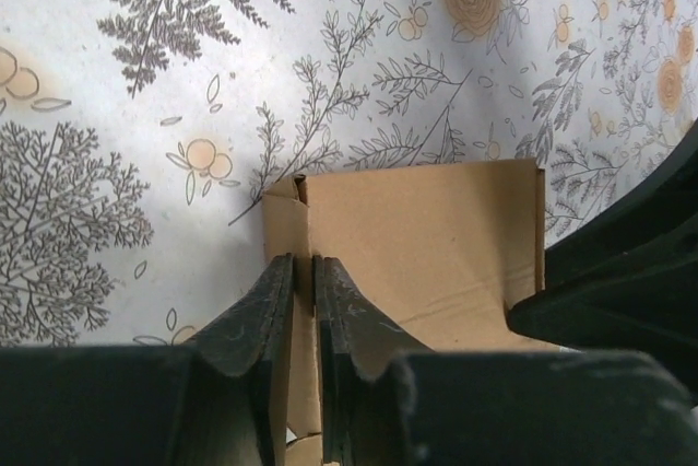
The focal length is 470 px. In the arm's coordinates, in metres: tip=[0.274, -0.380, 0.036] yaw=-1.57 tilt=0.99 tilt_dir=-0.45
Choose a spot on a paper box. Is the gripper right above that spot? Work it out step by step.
Paper box: pixel (432, 228)
Going straight down, the gripper lands at: (272, 259)
Error right in the image ~ 0.059 m
Error up in the image ~ 0.011 m
Image right, in the arm's axes = (cos(yaw), sin(yaw)) = (cos(-1.57), sin(-1.57)) = (0.001, -1.000)
Image up, in the arm's axes = (-sin(yaw), cos(yaw)) = (1.000, 0.001)
Move = error right * image right + error up * image up = 0.059 * (0.001, -1.000) + 0.011 * (1.000, 0.001) = (0.011, -0.059) m
New position = tip + move = (0.274, -0.380) + (0.011, -0.059) = (0.285, -0.439) m
Distance to move = sqrt(0.011**2 + (-0.059)**2) = 0.060 m
Lined up (within 0.02 m)? 0.060 >= 0.02, so no
